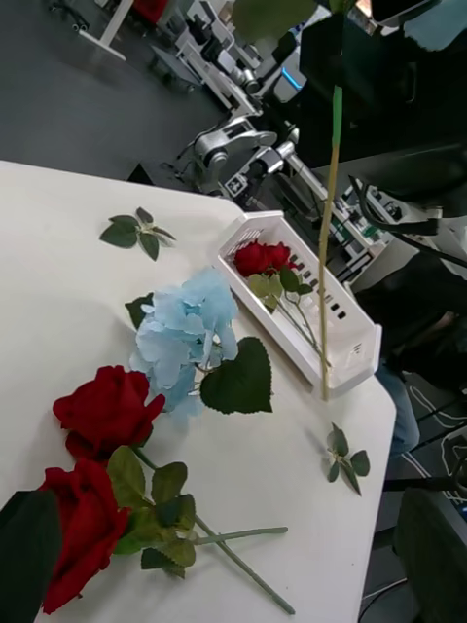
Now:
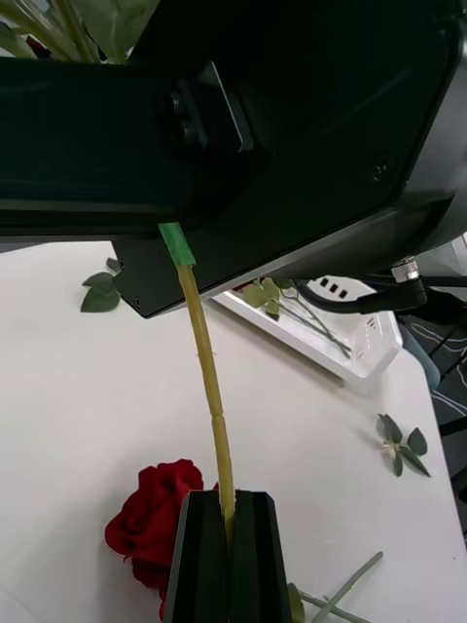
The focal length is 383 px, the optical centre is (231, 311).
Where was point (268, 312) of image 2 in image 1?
[265, 304]
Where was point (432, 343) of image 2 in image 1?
[424, 410]
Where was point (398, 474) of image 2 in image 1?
[330, 480]
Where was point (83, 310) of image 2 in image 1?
[101, 238]
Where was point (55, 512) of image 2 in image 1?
[20, 375]
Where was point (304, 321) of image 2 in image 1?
[296, 326]
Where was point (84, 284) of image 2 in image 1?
[110, 219]
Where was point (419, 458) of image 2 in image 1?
[357, 477]
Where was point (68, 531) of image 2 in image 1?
[25, 393]
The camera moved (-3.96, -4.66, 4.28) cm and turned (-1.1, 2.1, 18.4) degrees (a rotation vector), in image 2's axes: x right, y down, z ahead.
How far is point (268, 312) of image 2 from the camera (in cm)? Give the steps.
Match in image 1: (265, 304)
Lens distortion: small
With the camera's turn undone = (265, 304) rotated by (1.1, -2.1, -18.4) degrees = (246, 289)
Shift in y = 289 - 312 = -23 px
Pixels from centre = 289 - 311 = -22 px
Depth = (focal length × move down - pixels from centre × move ahead) / shift = (383 × (-4.66) - (-22) × 4.28) / (-23) = (-1784.78 - (-94.16)) / (-23) = -1690.62 / (-23) = 73.5 cm
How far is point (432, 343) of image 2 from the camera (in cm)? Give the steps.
Match in image 1: (424, 410)
Lens distortion: small
With the camera's turn undone = (424, 410) rotated by (1.1, -2.1, -18.4) degrees = (426, 338)
Shift in x = 426 - 432 = -6 px, too small to triangulate
Depth ≈ 381.2 cm
